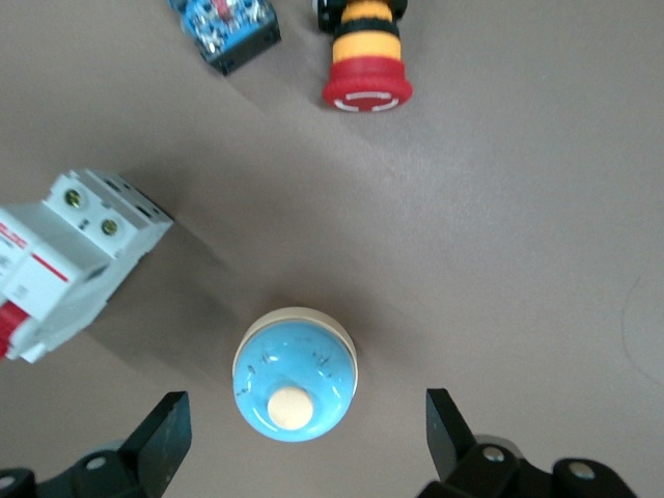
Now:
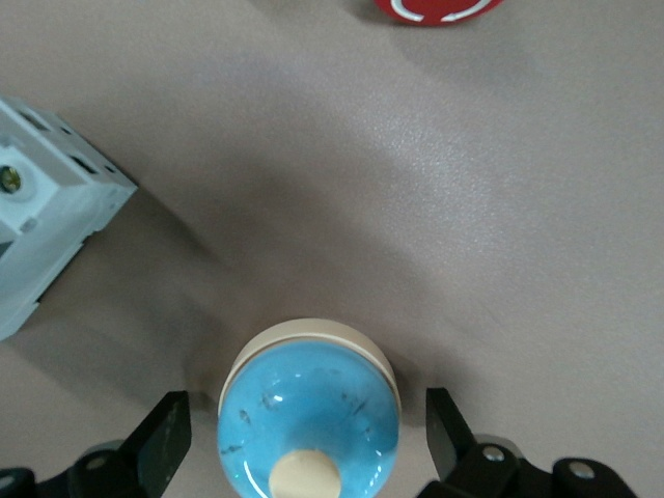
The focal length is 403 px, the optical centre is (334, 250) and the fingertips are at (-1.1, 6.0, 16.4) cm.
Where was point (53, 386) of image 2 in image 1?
[116, 359]
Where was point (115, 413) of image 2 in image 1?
[159, 378]
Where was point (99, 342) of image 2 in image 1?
[148, 328]
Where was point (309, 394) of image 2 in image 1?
[292, 354]
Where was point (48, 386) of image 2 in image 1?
[113, 360]
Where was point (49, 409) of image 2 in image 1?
[113, 377]
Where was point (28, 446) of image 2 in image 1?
[99, 403]
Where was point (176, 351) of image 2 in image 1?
[203, 332]
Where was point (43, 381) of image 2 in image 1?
[109, 357]
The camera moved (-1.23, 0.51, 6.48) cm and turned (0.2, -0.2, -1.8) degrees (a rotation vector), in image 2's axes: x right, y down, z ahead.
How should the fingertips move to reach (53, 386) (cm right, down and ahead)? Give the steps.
In image 1: (116, 359)
Lens distortion: small
Corrected for the turn = (116, 359) rotated by (-0.2, 0.2, 1.8) degrees = (114, 353)
Shift in x = 114 − 53 = 61 px
Pixels from centre = 114 − 334 = -220 px
Depth = (focal length × move right − pixels from centre × move ahead) / shift = (403 × (-1.23) − (-220) × 6.48) / 61 = (-495.69 − (-1425.6)) / 61 = 929.91 / 61 = 15.2 cm
Right of the camera = (x − centre x) × depth / focal length = (53 − 334) × 15.2 / 403 = -10.6 cm
Down from the camera = (y − centre y) × depth / focal length = (386 − 250) × 15.2 / 403 = 5.1 cm
From the fingertips = (right, down, depth) − fingertips = (-10.6, 5.1, 15.2) − (-1.1, 6.0, 16.4) = (-9.5, -0.9, -1.2) cm
Would the fingertips close on that exact spot? no
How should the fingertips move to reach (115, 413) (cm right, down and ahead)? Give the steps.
In image 1: (159, 378)
Lens distortion: small
Corrected for the turn = (159, 378) rotated by (-0.2, 0.2, 1.8) degrees = (157, 374)
Shift in x = 157 − 115 = 42 px
Pixels from centre = 157 − 334 = -177 px
Depth = (focal length × move right − pixels from centre × move ahead) / shift = (403 × (-1.23) − (-177) × 6.48) / 42 = (-495.69 − (-1146.96)) / 42 = 651.27 / 42 = 15.5 cm
Right of the camera ≈ -8.5 cm
Down from the camera ≈ 6.4 cm
From the fingertips = (right, down, depth) − fingertips = (-8.5, 6.4, 15.5) − (-1.1, 6.0, 16.4) = (-7.4, 0.4, -0.9) cm
Would the fingertips close on that exact spot? no
